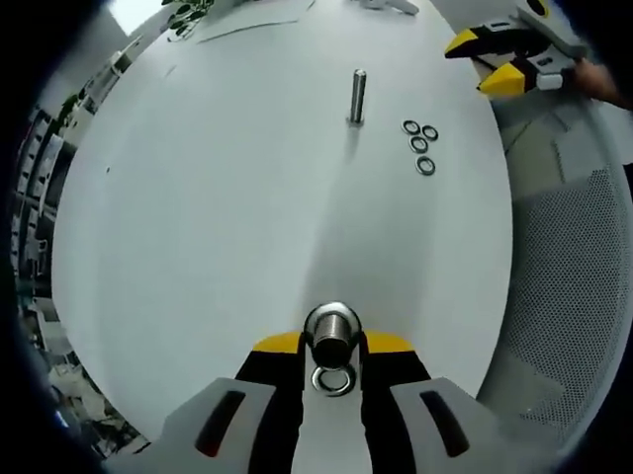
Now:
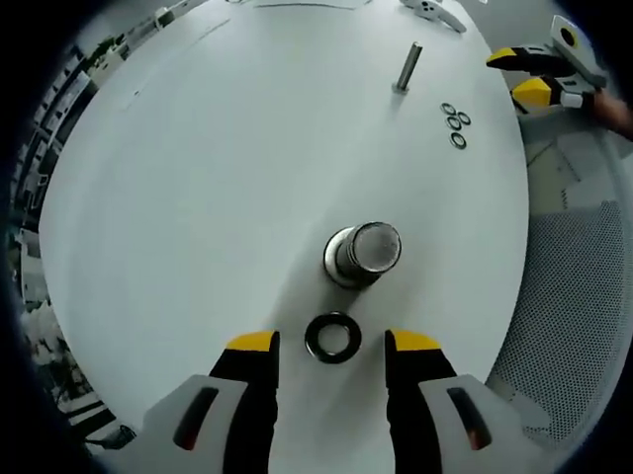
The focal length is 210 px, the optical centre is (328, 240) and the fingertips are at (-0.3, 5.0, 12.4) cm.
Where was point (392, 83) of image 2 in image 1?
[345, 116]
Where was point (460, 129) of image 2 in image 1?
[427, 150]
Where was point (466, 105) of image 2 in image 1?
[430, 113]
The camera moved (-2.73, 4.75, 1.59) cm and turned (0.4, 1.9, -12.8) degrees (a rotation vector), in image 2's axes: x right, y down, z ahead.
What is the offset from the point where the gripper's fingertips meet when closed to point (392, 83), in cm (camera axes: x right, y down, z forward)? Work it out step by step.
Same point in image 1: (345, 116)
Lens distortion: too large to triangulate
Estimated depth ~ 16.5 cm
Right of the camera ~ 6.6 cm
Down from the camera ~ -16.3 cm
From the fingertips = (right, down, depth) - fingertips = (6.6, -16.3, 16.5) - (-0.3, 5.0, 12.4) = (6.9, -21.3, 4.1) cm
Is that point where the fingertips would close? no
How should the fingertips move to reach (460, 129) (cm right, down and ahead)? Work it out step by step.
Same point in image 1: (427, 150)
Lens distortion: too large to triangulate
Estimated depth ~ 15.9 cm
Right of the camera ~ 13.3 cm
Down from the camera ~ -11.2 cm
From the fingertips = (right, down, depth) - fingertips = (13.3, -11.2, 15.9) - (-0.3, 5.0, 12.4) = (13.6, -16.2, 3.5) cm
Is that point where the fingertips would close? no
